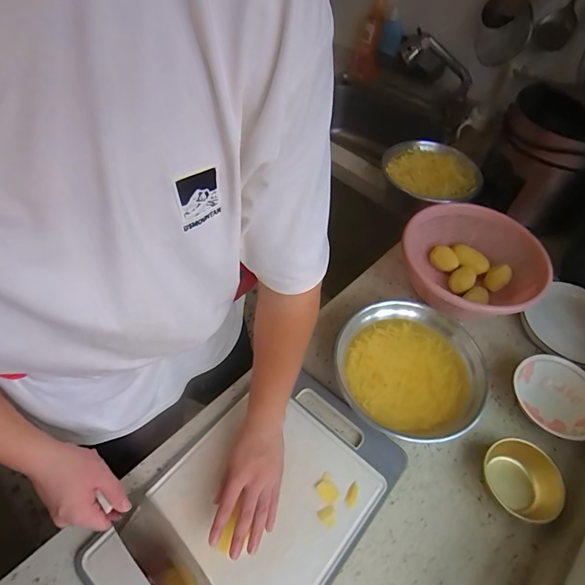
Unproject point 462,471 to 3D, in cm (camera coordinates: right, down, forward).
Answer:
(28.2, 29.6, 58.9)

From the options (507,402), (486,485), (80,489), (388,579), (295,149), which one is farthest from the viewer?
(507,402)

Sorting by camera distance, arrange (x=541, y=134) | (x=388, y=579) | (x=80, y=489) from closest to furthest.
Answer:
(x=80, y=489), (x=388, y=579), (x=541, y=134)

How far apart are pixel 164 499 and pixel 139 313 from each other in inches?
14.59

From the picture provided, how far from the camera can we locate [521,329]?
74.7 cm

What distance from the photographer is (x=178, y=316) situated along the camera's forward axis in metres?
0.36

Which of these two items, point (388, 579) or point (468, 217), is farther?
point (468, 217)

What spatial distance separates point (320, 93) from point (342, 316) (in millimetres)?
531

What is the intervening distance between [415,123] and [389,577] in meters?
1.25

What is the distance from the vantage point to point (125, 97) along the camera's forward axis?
0.677 ft

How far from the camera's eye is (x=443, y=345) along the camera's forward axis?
67.1 centimetres

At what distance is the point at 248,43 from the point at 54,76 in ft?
0.34

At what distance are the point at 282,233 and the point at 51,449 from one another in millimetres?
382

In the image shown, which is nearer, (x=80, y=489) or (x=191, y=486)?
(x=80, y=489)

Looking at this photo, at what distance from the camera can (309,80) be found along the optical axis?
252mm

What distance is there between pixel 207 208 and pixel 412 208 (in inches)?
30.09

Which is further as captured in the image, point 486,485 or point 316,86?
point 486,485

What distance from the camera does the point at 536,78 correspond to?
100.2cm

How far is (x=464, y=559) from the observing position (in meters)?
0.51

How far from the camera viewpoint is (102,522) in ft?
1.49

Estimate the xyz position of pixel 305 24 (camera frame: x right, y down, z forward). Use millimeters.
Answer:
(8, -161, 229)

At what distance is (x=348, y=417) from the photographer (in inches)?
24.61

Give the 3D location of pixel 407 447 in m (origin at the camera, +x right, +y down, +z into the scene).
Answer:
(0.195, 0.262, 0.608)
